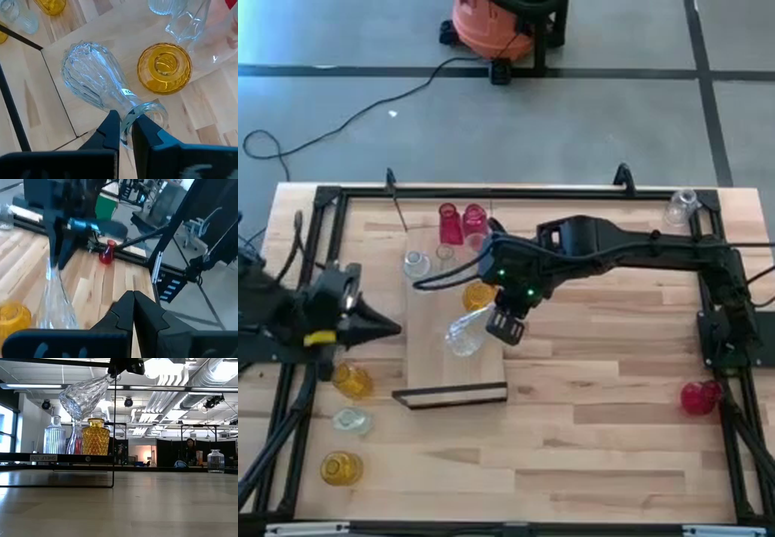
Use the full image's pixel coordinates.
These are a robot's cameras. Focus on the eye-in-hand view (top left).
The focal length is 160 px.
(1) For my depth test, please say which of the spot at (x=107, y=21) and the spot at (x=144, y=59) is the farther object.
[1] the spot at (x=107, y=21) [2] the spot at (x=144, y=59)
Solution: [1]
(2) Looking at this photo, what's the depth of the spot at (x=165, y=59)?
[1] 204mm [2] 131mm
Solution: [1]
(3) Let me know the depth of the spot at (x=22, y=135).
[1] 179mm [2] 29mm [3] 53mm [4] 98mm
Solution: [1]
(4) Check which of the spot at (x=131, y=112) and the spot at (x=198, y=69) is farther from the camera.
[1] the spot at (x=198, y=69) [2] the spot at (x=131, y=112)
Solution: [1]
